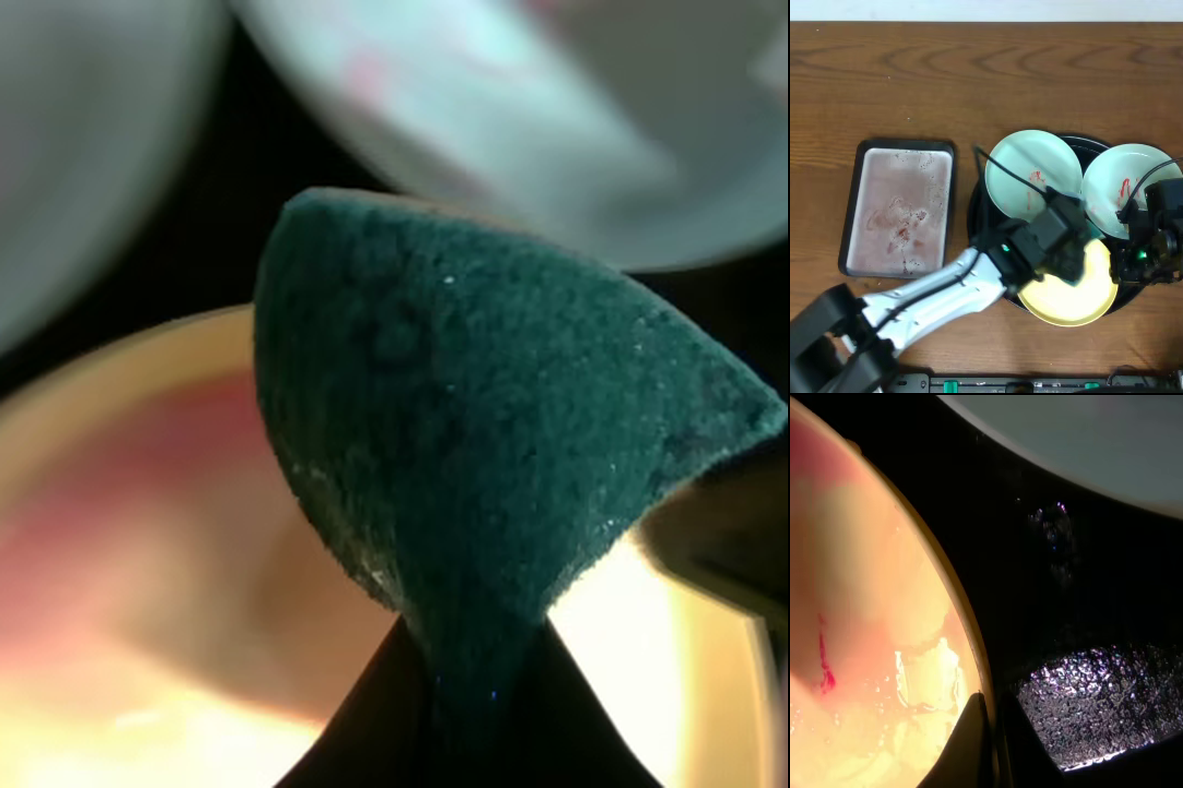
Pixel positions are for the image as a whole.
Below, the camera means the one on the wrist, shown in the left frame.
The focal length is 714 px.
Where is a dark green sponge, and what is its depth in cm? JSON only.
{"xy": [467, 417], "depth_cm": 7.8}
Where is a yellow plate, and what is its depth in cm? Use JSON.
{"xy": [94, 635], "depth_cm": 13.2}
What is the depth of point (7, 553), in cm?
12.7
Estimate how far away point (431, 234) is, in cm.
8.1
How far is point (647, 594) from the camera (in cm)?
18.7
